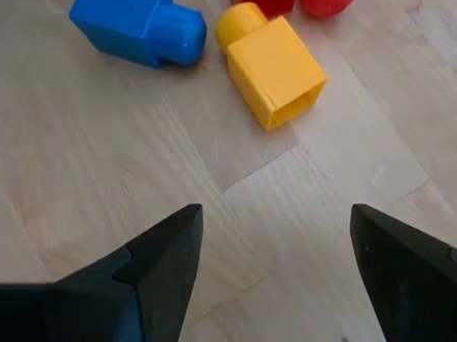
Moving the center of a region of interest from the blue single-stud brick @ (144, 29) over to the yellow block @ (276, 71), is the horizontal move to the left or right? right
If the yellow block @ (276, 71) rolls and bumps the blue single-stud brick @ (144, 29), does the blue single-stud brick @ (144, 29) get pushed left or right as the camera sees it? left
